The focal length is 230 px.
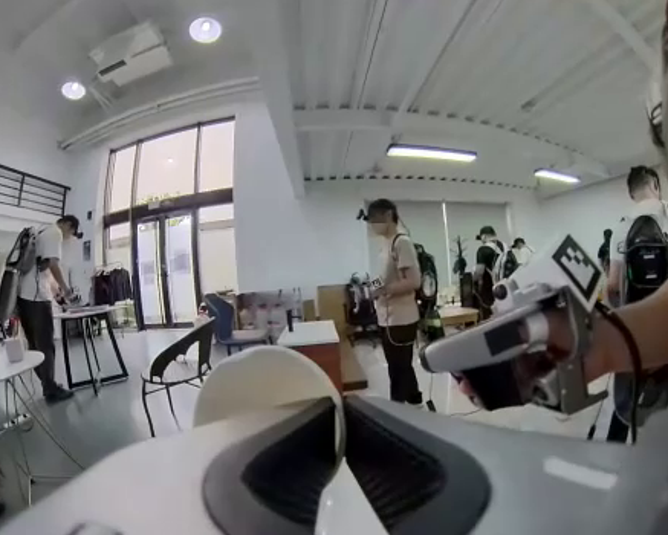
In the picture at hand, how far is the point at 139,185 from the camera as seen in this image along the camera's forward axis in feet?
13.382

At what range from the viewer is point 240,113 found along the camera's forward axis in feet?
13.054

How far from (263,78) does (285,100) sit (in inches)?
12.05

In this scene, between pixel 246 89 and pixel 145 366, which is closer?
pixel 145 366

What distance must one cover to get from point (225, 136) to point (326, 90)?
10.632 ft

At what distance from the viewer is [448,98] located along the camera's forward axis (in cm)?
193.9

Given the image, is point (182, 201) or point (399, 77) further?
point (182, 201)

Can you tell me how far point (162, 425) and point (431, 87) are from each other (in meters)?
3.485

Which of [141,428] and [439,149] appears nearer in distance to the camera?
[141,428]

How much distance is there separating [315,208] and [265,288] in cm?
165.2

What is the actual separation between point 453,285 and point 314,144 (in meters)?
3.635

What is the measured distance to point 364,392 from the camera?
2.007 meters

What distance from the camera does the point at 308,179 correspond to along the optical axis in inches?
157.29

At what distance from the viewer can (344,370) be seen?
95.34 inches

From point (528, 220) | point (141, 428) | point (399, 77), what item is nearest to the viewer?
point (141, 428)

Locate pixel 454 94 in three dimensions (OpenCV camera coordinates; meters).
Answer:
(1.181, -1.743, 1.866)

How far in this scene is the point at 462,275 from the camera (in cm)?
414.5

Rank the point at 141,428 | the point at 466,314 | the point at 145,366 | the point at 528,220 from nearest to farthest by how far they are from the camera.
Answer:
the point at 141,428 → the point at 145,366 → the point at 466,314 → the point at 528,220

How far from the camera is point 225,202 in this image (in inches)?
160.31

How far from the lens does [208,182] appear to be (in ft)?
13.476

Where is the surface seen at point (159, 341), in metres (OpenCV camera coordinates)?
(-2.900, 1.183, 3.167)

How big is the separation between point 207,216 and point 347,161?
2778mm

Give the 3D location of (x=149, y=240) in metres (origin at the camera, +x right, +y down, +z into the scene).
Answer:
(-3.801, -0.618, 4.024)
